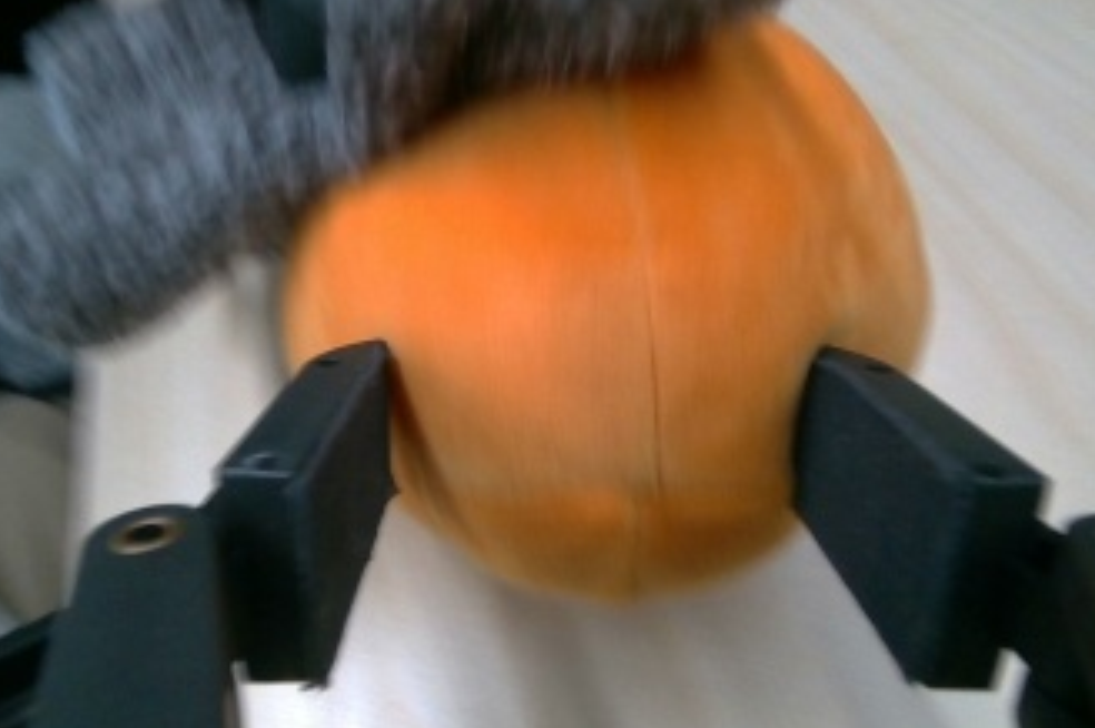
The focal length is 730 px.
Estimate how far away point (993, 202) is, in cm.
24.3
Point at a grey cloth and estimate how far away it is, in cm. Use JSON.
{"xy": [469, 18], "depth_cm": 9.6}
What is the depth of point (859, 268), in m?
0.095
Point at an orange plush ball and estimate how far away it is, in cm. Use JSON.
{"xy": [605, 258], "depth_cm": 8.5}
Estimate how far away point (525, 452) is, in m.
0.106
